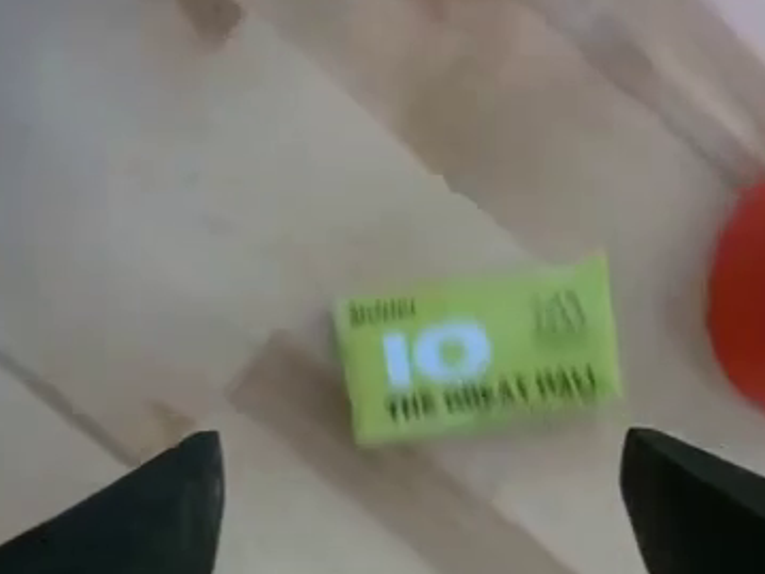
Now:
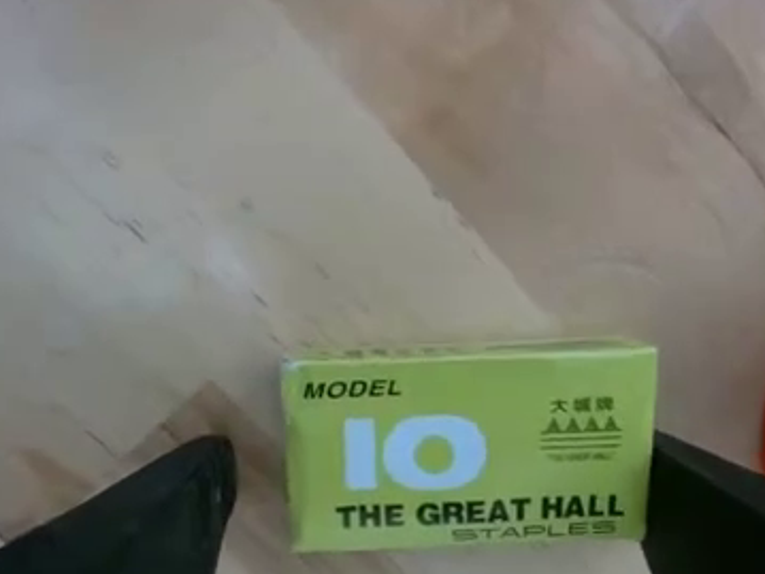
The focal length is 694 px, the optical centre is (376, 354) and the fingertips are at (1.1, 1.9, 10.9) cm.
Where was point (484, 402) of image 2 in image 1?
[484, 310]
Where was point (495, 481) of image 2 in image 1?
[499, 367]
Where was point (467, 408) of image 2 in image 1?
[472, 315]
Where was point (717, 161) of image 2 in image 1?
[633, 116]
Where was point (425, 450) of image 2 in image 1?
[444, 351]
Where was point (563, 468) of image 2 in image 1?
[549, 351]
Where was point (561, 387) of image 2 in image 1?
[538, 291]
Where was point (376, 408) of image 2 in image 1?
[404, 324]
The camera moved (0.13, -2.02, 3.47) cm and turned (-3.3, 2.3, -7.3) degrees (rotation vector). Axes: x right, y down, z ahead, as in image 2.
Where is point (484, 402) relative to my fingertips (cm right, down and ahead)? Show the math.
Same point in image 1: (484, 310)
Lens distortion: small
Corrected for the turn = (484, 310) rotated by (3.3, -2.3, 7.3) degrees = (463, 282)
Shift in y = 282 - 402 = -120 px
Pixels from centre = 282 - 354 = -72 px
Depth = (focal length * move down - pixels from centre * move ahead) / shift = (694 * (-2.02) - (-72) * 3.47) / (-120) = (-1401.88 - (-249.84)) / (-120) = -1152.04 / (-120) = 9.6 cm
Right of the camera = (x - centre x) * depth / focal length = (484 - 376) * 9.6 / 694 = 1.5 cm
Down from the camera = (y - centre y) * depth / focal length = (402 - 354) * 9.6 / 694 = 0.7 cm
Offset = (right, down, depth) - fingertips = (1.5, 0.7, 9.6) - (1.1, 1.9, 10.9) = (0.4, -1.2, -1.3) cm
Between the fingers? maybe
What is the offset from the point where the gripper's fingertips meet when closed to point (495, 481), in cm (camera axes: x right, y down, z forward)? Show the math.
Same point in image 1: (499, 367)
Lens distortion: small
Corrected for the turn = (499, 367) rotated by (3.3, -2.3, 7.3) degrees = (470, 341)
Shift in y = 341 - 481 = -140 px
Pixels from centre = 341 - 354 = -13 px
Depth = (focal length * move down - pixels from centre * move ahead) / shift = (694 * (-2.02) - (-13) * 3.47) / (-140) = (-1401.88 - (-45.11)) / (-140) = -1356.77 / (-140) = 9.7 cm
Right of the camera = (x - centre x) * depth / focal length = (495 - 376) * 9.7 / 694 = 1.7 cm
Down from the camera = (y - centre y) * depth / focal length = (481 - 354) * 9.7 / 694 = 1.8 cm
Offset = (right, down, depth) - fingertips = (1.7, 1.8, 9.7) - (1.1, 1.9, 10.9) = (0.6, -0.1, -1.2) cm
Between the fingers? yes
